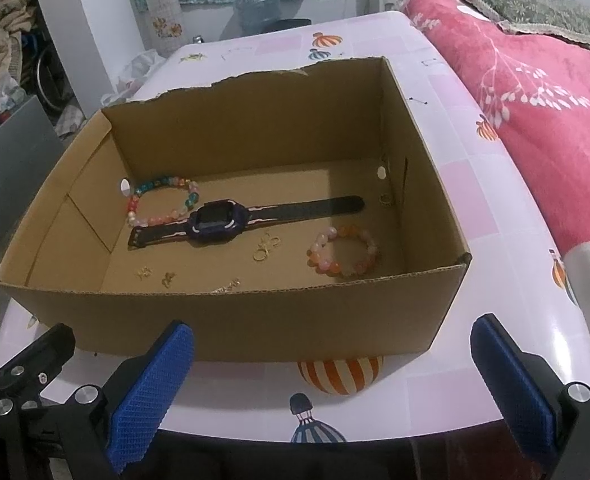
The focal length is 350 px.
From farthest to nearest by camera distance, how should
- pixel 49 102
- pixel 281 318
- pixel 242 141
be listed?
1. pixel 49 102
2. pixel 242 141
3. pixel 281 318

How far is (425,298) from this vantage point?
6.14 inches

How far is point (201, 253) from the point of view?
31.0cm

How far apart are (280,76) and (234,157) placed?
0.11 meters

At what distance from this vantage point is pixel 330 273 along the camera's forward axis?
27.5 centimetres

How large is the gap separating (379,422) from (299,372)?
6.6cm

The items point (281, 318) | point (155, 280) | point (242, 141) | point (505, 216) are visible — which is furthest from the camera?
point (242, 141)

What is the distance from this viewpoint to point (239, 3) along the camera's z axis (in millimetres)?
1631

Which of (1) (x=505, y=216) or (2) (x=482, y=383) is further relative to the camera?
(1) (x=505, y=216)

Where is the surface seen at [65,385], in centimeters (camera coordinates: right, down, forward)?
(-21.3, 13.3, 24.4)

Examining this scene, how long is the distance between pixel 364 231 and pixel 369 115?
11.7 cm

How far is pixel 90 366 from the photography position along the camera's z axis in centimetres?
25.5

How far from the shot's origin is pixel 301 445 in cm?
20.0

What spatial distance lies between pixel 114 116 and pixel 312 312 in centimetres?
30.3

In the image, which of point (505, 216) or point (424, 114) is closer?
point (505, 216)

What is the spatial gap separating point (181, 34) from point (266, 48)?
149.0 centimetres

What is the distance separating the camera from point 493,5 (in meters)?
0.53

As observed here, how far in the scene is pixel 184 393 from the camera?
233 mm

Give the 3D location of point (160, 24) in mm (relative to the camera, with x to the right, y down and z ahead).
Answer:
(-811, -1222, 1610)

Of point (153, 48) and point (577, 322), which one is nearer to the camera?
point (577, 322)

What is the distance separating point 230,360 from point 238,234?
0.12 metres

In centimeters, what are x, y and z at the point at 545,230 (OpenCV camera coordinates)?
(21.3, -0.7, 24.0)

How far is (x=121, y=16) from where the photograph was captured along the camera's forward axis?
150.5 centimetres
